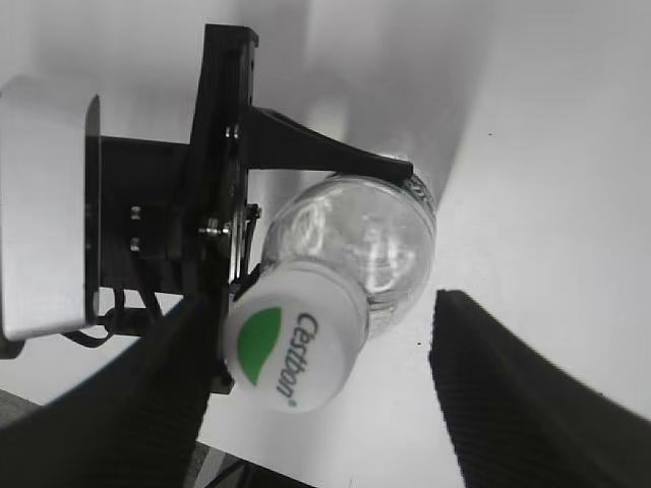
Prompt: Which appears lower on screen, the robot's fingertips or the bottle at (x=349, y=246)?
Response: the robot's fingertips

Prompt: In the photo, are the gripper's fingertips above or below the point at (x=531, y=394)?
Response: above

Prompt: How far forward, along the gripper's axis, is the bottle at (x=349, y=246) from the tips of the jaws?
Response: 1.3 inches

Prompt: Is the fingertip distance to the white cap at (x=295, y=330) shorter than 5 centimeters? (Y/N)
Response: Y

